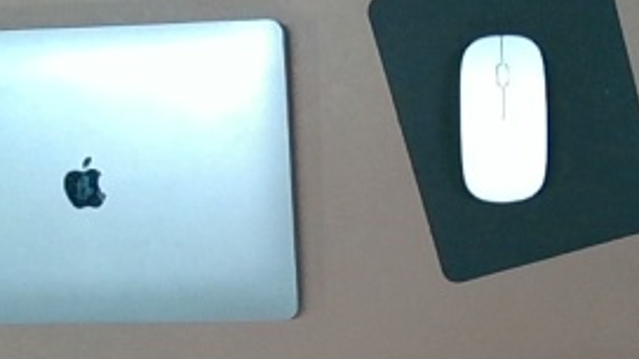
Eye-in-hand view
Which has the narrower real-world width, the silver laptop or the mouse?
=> The mouse.
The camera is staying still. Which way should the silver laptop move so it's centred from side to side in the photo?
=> Right.
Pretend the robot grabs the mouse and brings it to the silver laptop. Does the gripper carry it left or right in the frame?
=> Left.
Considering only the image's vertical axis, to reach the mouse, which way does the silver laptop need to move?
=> Up.
